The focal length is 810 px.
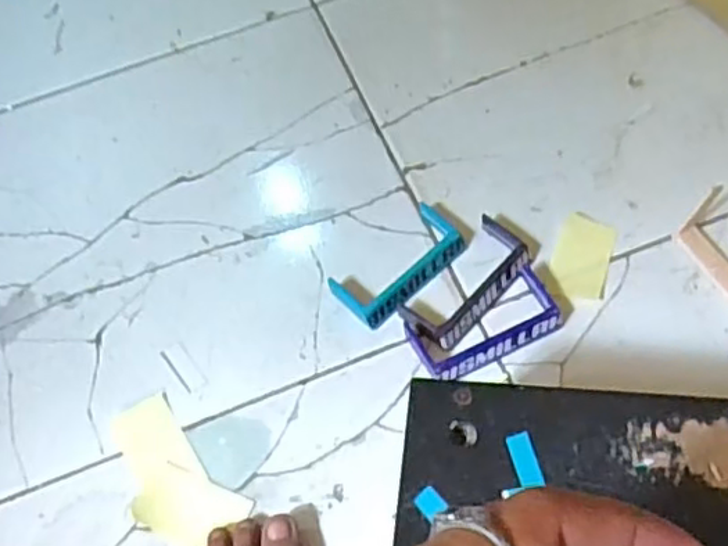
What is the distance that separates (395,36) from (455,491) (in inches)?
19.60

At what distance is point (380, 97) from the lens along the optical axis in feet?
2.434

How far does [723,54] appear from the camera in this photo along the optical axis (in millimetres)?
720

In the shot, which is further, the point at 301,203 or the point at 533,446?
the point at 301,203

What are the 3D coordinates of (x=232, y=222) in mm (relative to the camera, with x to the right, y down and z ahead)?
(-112, -43, 693)

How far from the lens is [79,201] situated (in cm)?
72.5

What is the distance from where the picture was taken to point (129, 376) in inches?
24.66

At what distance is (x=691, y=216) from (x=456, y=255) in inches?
7.30

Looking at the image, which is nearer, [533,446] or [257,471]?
[533,446]

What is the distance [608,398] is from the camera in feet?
1.406

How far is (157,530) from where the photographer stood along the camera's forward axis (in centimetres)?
55.9

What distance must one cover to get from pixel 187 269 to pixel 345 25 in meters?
0.298

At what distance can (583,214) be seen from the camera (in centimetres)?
64.8

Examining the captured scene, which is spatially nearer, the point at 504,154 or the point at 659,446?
the point at 659,446

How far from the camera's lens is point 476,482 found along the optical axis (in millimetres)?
418

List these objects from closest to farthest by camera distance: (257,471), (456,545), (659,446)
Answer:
(456,545) < (659,446) < (257,471)

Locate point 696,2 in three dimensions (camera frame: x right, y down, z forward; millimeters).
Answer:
(312, -254, 742)

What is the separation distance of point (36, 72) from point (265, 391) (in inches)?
17.15

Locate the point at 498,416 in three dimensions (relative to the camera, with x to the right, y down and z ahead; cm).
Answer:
(7.3, 7.8, 43.3)

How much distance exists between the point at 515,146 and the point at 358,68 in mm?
174

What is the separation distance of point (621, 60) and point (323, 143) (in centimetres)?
28.3

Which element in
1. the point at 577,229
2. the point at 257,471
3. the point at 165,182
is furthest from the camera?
the point at 165,182

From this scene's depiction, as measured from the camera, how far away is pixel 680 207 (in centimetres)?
63.7
